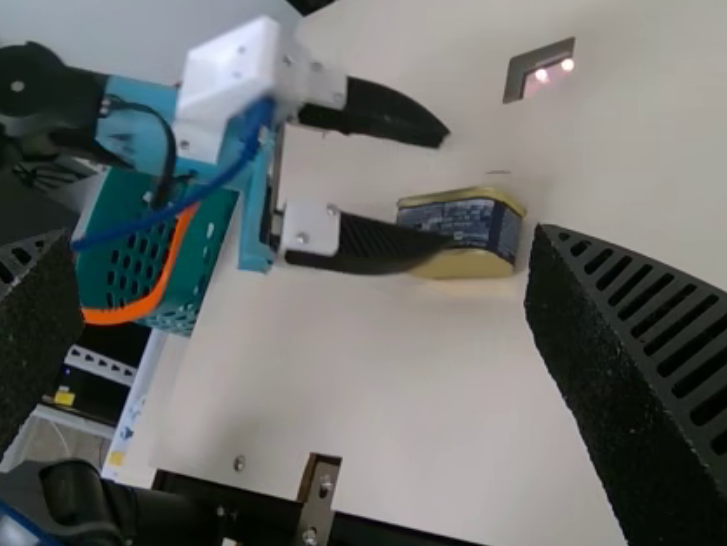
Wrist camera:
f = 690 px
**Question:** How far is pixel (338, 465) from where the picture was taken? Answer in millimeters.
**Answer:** Approximately 548 millimeters.

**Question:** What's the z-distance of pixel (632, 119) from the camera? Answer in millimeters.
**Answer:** Approximately 496 millimeters.

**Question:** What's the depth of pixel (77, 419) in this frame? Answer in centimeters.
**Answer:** Approximately 161.7 centimeters.

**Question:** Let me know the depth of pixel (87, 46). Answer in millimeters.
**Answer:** Approximately 1186 millimeters.

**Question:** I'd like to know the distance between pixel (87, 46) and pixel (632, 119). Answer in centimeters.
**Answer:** Approximately 101.5 centimeters.

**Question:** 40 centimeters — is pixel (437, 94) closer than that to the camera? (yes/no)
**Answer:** No.

